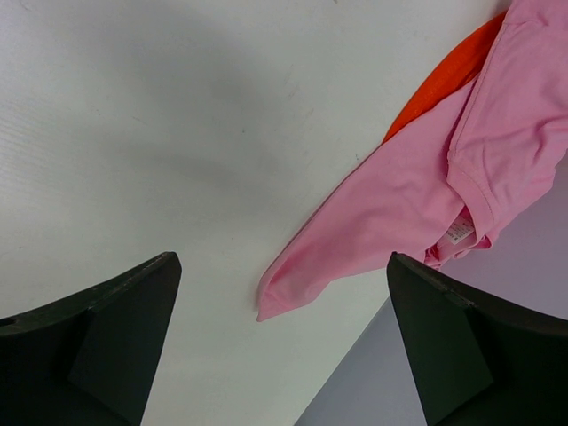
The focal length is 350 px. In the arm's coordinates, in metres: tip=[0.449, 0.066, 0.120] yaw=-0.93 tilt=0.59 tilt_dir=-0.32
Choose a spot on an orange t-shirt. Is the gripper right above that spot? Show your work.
Orange t-shirt: pixel (444, 80)
Where the gripper would land: (201, 167)
Gap right in the image ≈ 0.216 m
Gap up in the image ≈ 0.037 m
Image right, in the arm's axes = (cos(yaw), sin(yaw)) = (cos(-0.93), sin(-0.93)) = (0.598, -0.802)
Image up, in the arm's axes = (-sin(yaw), cos(yaw)) = (0.802, 0.598)
Move = gap right · image right + gap up · image up = 0.216 · (0.598, -0.802) + 0.037 · (0.802, 0.598) = (0.159, -0.151) m
Goal = tip + move = (0.449, 0.066) + (0.159, -0.151) = (0.608, -0.085) m
Length of the move = √(0.159² + (-0.151)²) = 0.219 m
Lined up (within 0.02 m)? 0.219 ≥ 0.02, so no
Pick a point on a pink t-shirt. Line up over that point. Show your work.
Pink t-shirt: pixel (417, 186)
Where the gripper would land: (201, 167)
Gap right in the image ≈ 0.194 m
Gap up in the image ≈ -0.054 m
Image right, in the arm's axes = (cos(yaw), sin(yaw)) = (cos(-0.93), sin(-0.93)) = (0.598, -0.802)
Image up, in the arm's axes = (-sin(yaw), cos(yaw)) = (0.802, 0.598)
Move = gap right · image right + gap up · image up = 0.194 · (0.598, -0.802) + (-0.054) · (0.802, 0.598) = (0.073, -0.188) m
Goal = tip + move = (0.449, 0.066) + (0.073, -0.188) = (0.522, -0.122) m
Length of the move = √(0.073² + (-0.188)²) = 0.202 m
Lined up before the move (within 0.02 m)? 0.202 ≥ 0.02, so no
